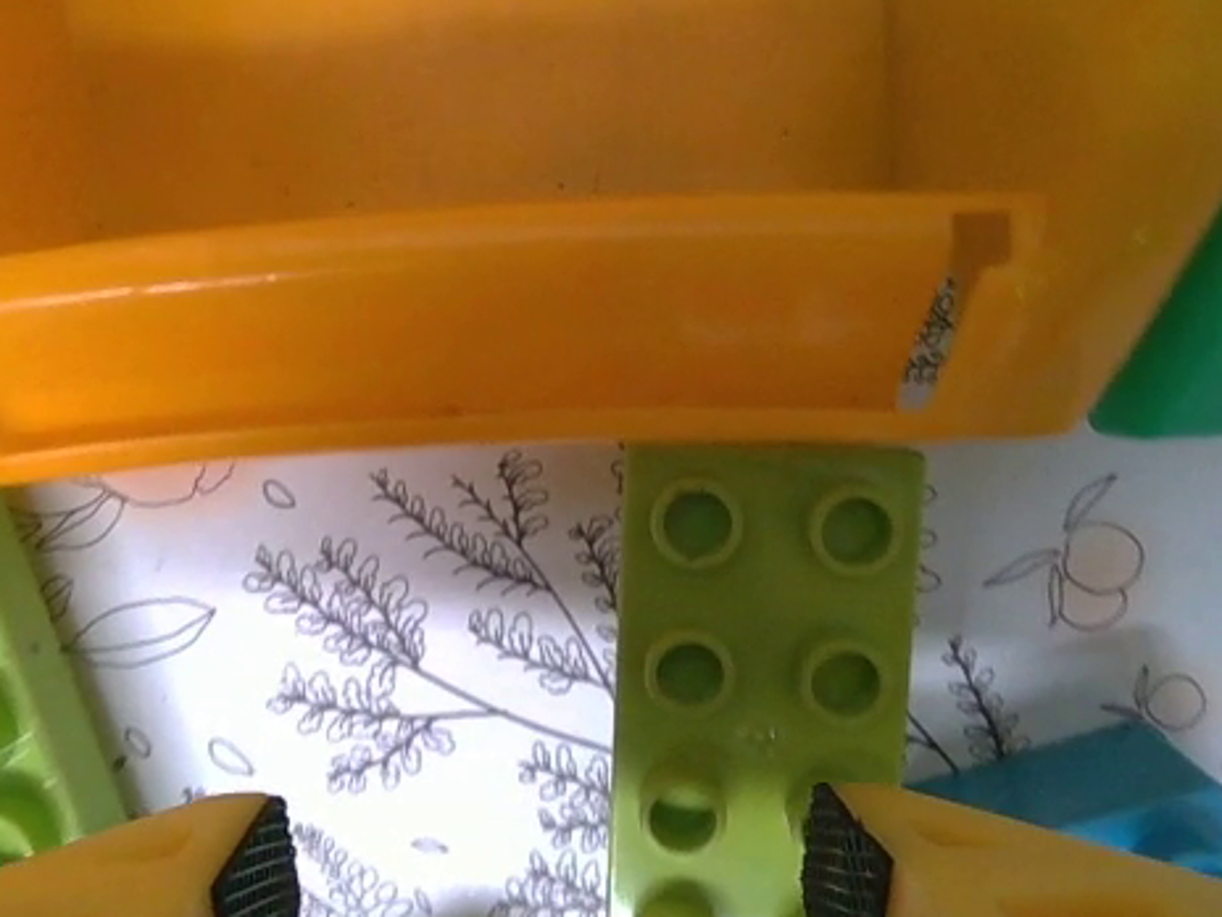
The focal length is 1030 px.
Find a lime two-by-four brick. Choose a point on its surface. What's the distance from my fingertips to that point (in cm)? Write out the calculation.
Where the fingertips would meet: pixel (550, 836), depth ≈ 9.3 cm
Lime two-by-four brick: pixel (762, 657), depth ≈ 10.9 cm
Ahead = object depth − fingertip depth = 10.9 − 9.3 = 1.6 cm
Right of the fingertips ≈ 2.3 cm
Down from the fingertips ≈ -1.3 cm
Total distance = √(ahead² + right² + down²) = √(1.6² + 2.3² + (-1.3)²) = 3.1 cm
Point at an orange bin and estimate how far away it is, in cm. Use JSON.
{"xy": [425, 314], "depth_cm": 8.9}
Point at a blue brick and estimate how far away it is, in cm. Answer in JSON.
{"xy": [1083, 794], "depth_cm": 11.8}
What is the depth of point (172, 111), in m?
0.127
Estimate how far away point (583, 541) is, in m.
0.131
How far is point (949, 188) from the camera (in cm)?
10.0
